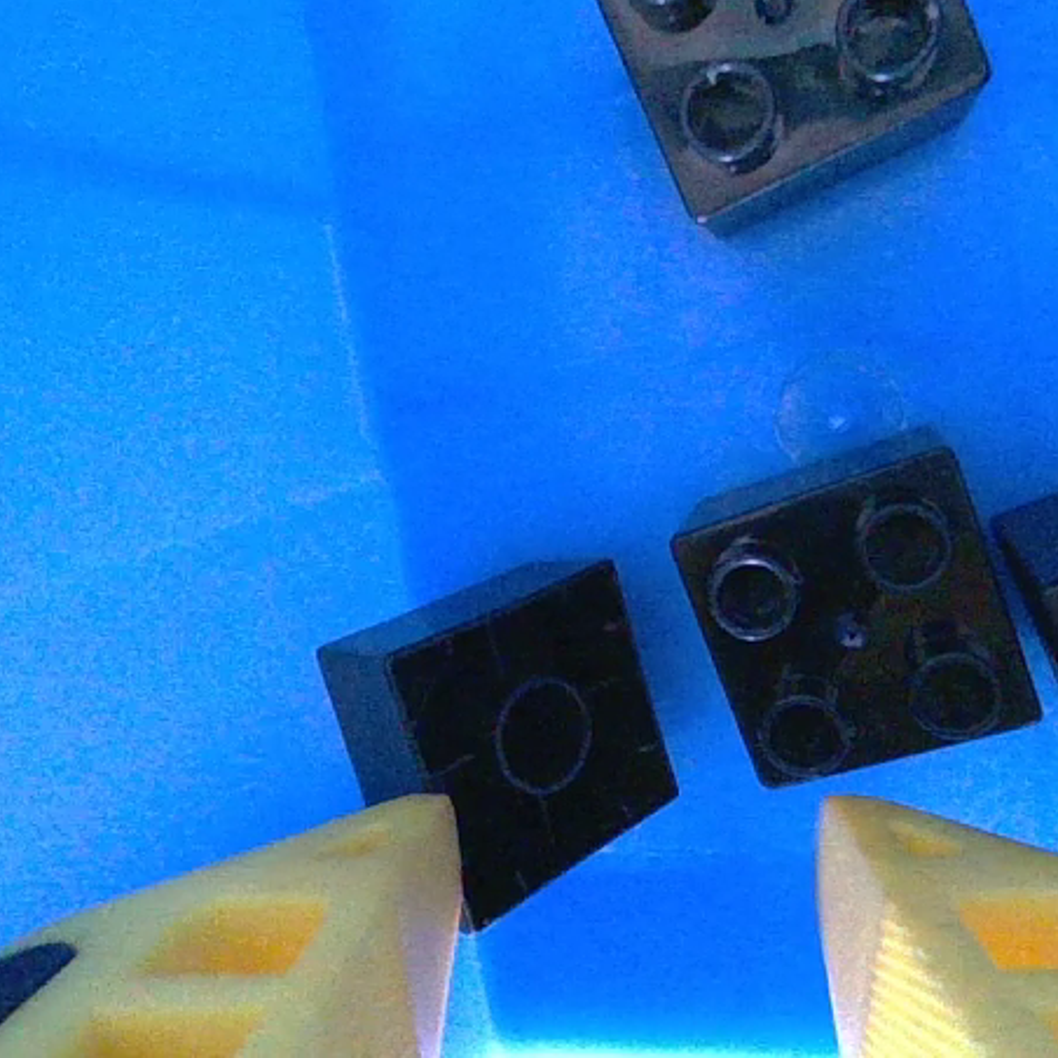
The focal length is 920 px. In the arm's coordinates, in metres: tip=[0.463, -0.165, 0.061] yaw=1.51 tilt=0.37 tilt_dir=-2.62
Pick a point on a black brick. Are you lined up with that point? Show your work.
Black brick: pixel (499, 729)
Where the gripper would land: (669, 762)
Error right in the image ≈ -0.017 m
Error up in the image ≈ 0.008 m
Image right, in the arm's axes = (cos(yaw), sin(yaw)) = (cos(1.51), sin(1.51)) = (0.061, 0.998)
Image up, in the arm's axes = (-sin(yaw), cos(yaw)) = (-0.998, 0.061)
Move = error right * image right + error up * image up = -0.017 * (0.061, 0.998) + 0.008 * (-0.998, 0.061) = (-0.009, -0.016) m
Target = tip + move = (0.463, -0.165) + (-0.009, -0.016) = (0.454, -0.181) m
Distance to move = sqrt((-0.009)^2 + (-0.016)^2) = 0.018 m
Lined up (within 0.02 m)? 0.018 < 0.02, so yes
